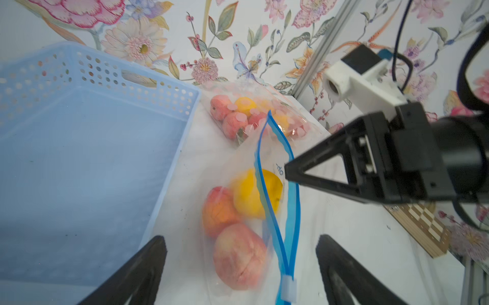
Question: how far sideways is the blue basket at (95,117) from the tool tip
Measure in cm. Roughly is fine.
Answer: From here, 27 centimetres to the left.

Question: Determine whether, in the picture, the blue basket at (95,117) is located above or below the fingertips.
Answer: In the picture, the blue basket at (95,117) is above the fingertips.

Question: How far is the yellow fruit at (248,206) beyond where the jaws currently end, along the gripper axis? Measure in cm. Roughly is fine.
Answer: The yellow fruit at (248,206) is 10 centimetres ahead.

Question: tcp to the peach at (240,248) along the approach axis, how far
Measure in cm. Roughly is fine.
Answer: 6 centimetres ahead.

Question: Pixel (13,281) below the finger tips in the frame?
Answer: Yes.

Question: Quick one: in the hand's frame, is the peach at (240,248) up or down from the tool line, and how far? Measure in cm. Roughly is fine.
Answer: For the arm to point straight at the peach at (240,248), its up/down shift in gripper coordinates is 8 centimetres down.

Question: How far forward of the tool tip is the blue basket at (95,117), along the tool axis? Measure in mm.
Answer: I'd say 249 millimetres.

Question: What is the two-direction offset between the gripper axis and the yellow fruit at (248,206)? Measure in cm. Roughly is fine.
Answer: You'd move 1 centimetre to the right and 7 centimetres down.

